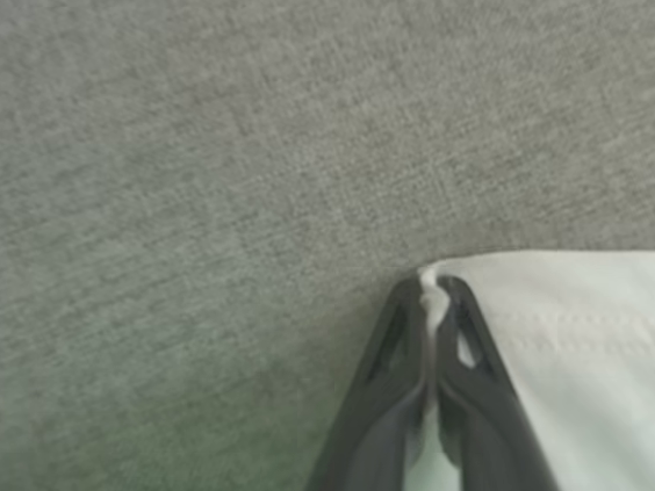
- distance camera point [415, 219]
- ~2.9 inches
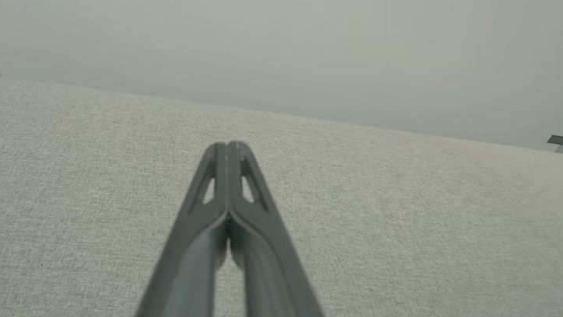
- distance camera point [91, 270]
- ~8.6 inches
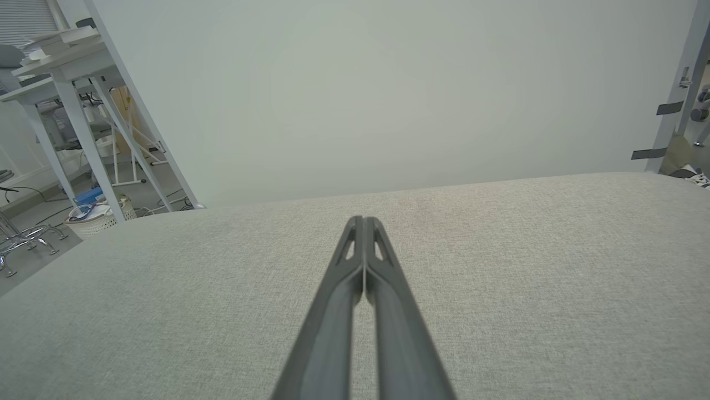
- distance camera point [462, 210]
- ~13.9 inches
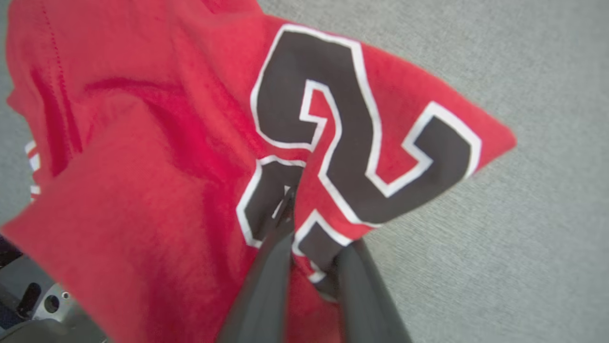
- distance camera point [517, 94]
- ~6.2 inches
